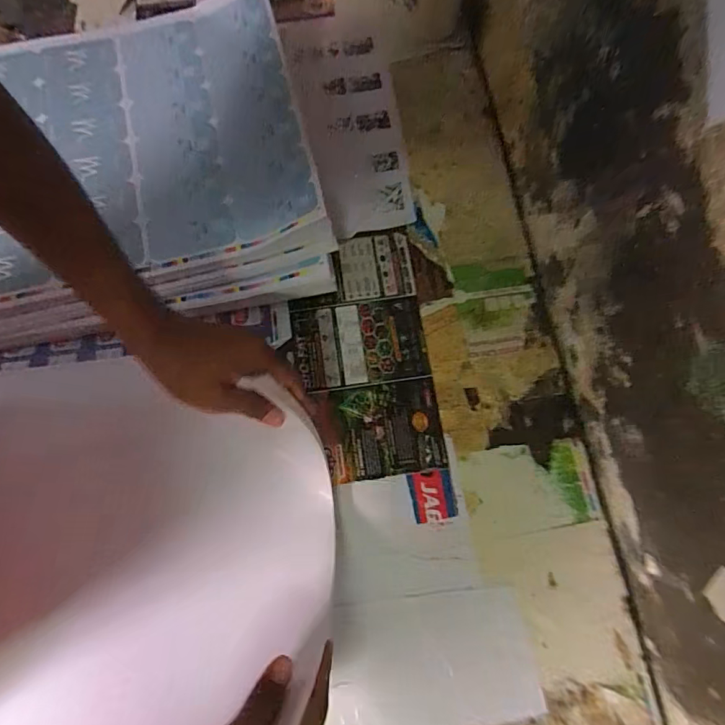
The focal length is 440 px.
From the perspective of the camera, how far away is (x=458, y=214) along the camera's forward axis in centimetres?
52.8

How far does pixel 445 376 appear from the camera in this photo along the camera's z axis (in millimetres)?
475

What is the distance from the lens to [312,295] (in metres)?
0.496

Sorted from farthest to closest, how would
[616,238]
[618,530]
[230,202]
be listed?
[230,202] > [618,530] > [616,238]

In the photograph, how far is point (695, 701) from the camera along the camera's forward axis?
360 mm

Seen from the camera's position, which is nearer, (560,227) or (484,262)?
(560,227)

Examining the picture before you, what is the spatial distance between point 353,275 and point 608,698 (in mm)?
472

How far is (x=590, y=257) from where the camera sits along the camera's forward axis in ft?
1.364

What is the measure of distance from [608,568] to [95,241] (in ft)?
1.727

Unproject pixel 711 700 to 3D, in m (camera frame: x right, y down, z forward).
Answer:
(0.269, 0.260, 0.340)

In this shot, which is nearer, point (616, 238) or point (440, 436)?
point (616, 238)

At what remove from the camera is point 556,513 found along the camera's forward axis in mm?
433

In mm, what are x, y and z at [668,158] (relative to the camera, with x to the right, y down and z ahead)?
(218, -145, 311)

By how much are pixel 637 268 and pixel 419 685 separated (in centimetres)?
40.6

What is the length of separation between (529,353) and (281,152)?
1.220ft

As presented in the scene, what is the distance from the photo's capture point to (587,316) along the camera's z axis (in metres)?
0.436

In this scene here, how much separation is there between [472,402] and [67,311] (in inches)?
17.33

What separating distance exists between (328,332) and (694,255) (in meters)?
0.329

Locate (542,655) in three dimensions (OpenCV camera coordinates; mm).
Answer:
(163, 265, 400)

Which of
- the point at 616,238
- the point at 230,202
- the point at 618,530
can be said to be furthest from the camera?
the point at 230,202

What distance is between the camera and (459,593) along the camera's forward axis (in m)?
0.414

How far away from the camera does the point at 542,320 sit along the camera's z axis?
0.490m

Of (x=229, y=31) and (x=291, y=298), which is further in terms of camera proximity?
(x=229, y=31)
